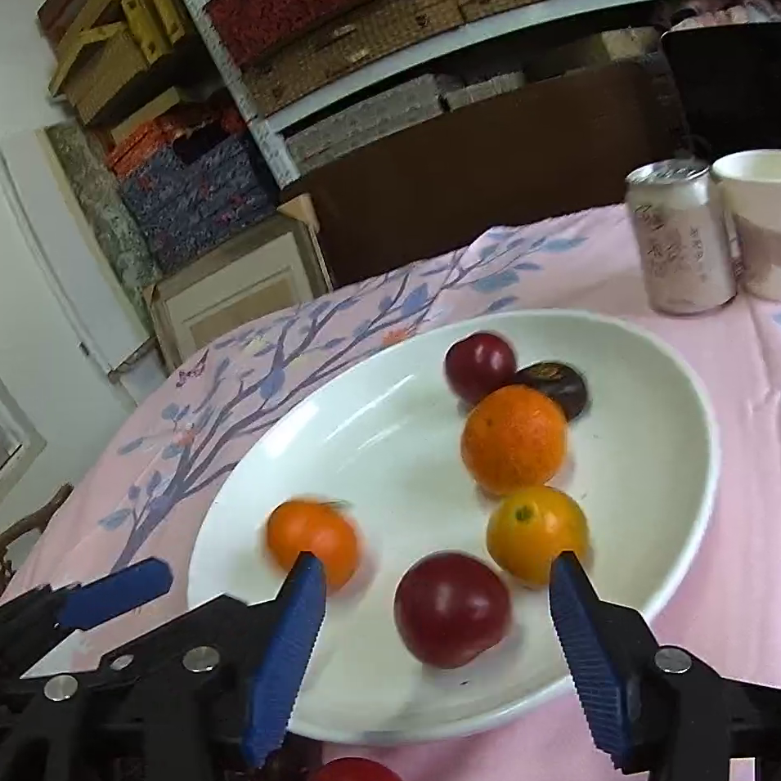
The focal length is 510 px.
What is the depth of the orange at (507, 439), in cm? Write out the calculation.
Real size ≈ 4.6 cm
Edge pixels: (461, 452), (566, 423)
Apparent size = √((566 - 461)² + (452 - 423)²) = 109 px
Distance from the camera = focal length · real size / apparent size = 510 · 4.6 / 109 = 21.5 cm
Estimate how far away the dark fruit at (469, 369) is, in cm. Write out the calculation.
Real size ≈ 4.0 cm
Edge pixels: (448, 384), (509, 345)
Apparent size = √((509 - 448)² + (384 - 345)²) = 72 px
Distance from the camera = focal length · real size / apparent size = 510 · 4.0 / 72 = 28.3 cm
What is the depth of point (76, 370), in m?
1.170
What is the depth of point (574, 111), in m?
0.842
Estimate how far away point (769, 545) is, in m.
0.156
